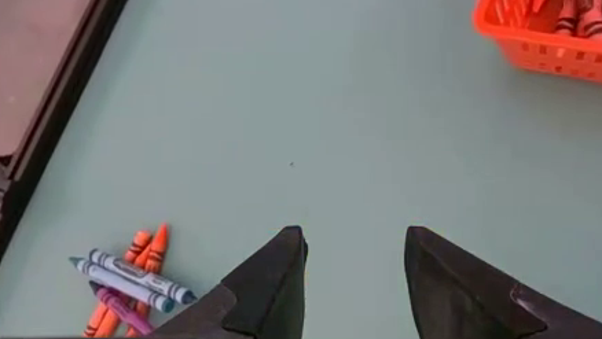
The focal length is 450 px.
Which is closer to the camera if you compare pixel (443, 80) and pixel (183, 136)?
pixel (443, 80)

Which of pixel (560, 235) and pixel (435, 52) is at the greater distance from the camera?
pixel (435, 52)

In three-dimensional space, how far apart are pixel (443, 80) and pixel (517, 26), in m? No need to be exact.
0.04

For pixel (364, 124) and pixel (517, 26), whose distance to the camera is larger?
pixel (364, 124)

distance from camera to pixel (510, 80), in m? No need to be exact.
0.22

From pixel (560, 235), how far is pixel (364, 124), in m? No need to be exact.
0.11

